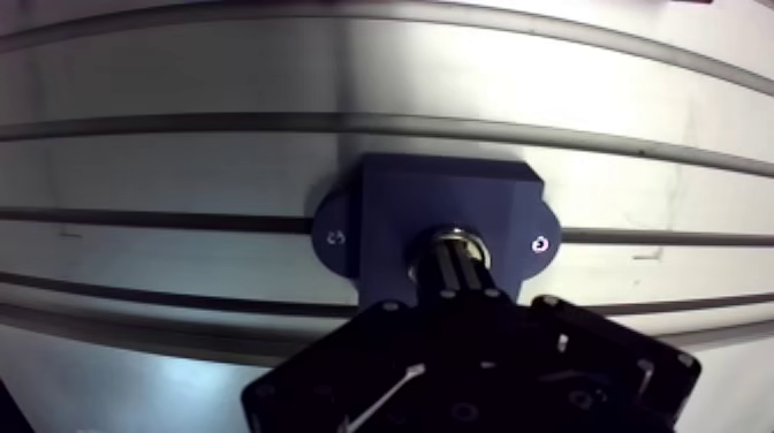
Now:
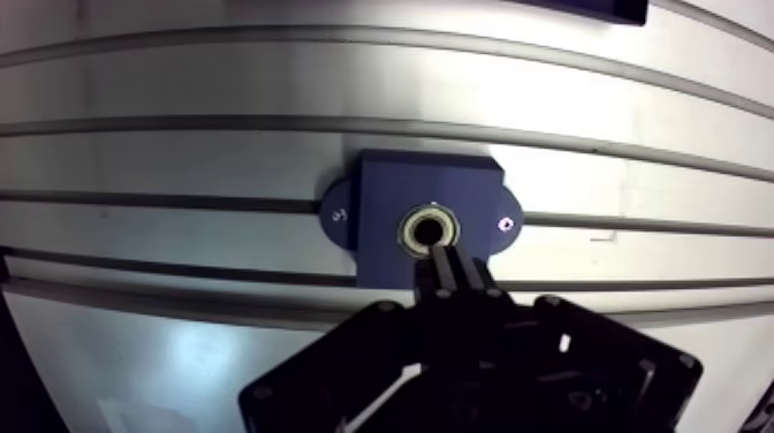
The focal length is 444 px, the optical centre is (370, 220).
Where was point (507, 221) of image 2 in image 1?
[541, 241]
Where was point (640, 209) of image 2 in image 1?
[689, 220]
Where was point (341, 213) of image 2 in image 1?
[338, 235]
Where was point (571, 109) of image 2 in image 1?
[619, 103]
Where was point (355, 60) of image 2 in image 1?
[353, 40]
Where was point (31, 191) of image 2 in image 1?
out of view
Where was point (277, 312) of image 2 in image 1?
[264, 346]
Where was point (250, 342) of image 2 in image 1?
[232, 379]
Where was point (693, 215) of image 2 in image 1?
[743, 226]
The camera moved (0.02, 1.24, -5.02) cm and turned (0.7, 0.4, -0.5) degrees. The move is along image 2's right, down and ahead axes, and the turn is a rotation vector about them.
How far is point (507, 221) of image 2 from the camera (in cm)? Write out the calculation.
Match in image 1: (541, 241)
Lens distortion: too large to triangulate
Estimated depth ≈ 25.2 cm
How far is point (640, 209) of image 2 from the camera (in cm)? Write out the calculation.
Match in image 1: (689, 220)
Lens distortion: too large to triangulate
Estimated depth ≈ 25.8 cm
